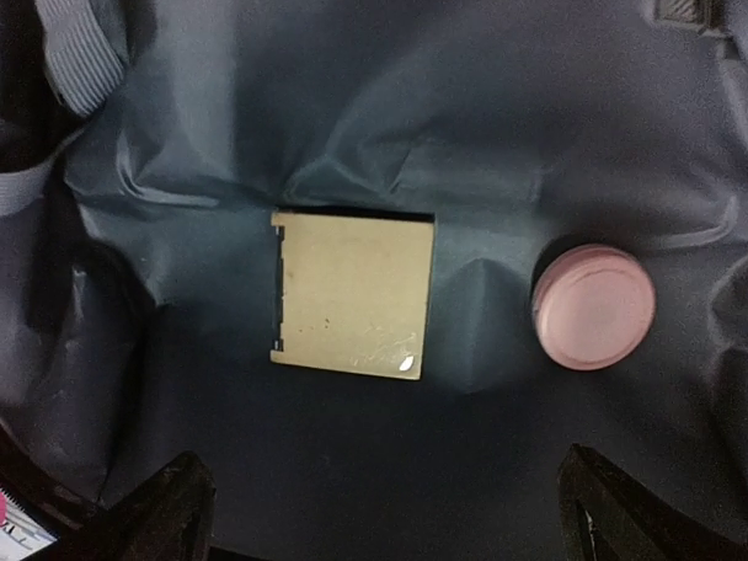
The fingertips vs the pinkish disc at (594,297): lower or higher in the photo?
Lower

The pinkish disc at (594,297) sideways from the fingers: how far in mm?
Right: 84 millimeters

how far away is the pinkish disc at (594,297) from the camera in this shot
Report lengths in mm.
Approximately 156 millimeters

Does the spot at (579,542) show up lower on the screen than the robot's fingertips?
Yes

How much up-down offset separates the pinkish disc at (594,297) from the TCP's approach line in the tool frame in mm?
Up: 8 millimeters

